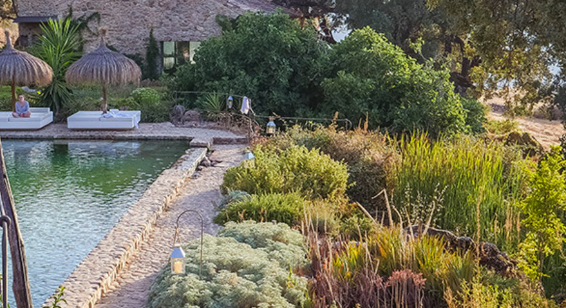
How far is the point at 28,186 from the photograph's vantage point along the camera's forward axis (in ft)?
38.9

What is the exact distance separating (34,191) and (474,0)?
23.5 ft

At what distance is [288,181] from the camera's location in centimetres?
994

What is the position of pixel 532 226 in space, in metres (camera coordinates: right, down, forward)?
(2.16, 0.64, 7.28)

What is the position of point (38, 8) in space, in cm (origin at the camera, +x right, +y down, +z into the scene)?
(-864, -517, 2798)

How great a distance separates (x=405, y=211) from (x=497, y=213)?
4.38ft

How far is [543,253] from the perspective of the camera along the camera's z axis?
23.4 ft

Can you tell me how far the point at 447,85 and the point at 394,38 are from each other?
932 centimetres

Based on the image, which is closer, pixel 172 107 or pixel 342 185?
pixel 342 185

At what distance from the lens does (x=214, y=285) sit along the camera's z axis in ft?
20.2

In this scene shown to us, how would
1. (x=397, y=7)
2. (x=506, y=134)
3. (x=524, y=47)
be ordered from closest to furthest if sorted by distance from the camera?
1. (x=524, y=47)
2. (x=506, y=134)
3. (x=397, y=7)

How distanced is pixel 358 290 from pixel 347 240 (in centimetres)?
145

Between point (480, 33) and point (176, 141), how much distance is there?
10.4 meters

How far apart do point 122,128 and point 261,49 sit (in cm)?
384

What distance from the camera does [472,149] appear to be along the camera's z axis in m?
10.1

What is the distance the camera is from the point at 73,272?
6856 mm

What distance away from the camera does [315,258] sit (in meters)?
7.06

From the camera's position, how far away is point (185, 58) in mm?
24592

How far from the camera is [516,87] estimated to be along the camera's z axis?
26.4 feet

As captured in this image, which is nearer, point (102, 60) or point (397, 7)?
point (102, 60)

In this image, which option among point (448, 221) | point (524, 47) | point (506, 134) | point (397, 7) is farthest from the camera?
point (397, 7)

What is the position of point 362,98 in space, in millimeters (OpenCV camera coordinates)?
(1663, -1176, 17245)

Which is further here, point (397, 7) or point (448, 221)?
point (397, 7)
